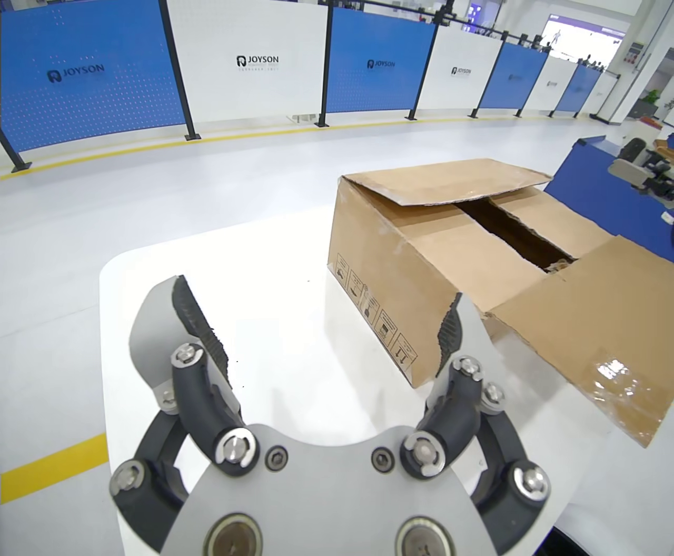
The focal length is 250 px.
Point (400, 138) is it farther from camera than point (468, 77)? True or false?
False
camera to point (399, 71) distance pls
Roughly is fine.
About 294 cm
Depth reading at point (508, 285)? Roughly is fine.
About 23 cm
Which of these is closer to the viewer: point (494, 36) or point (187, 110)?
Point (187, 110)
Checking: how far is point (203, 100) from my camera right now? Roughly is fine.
About 226 cm
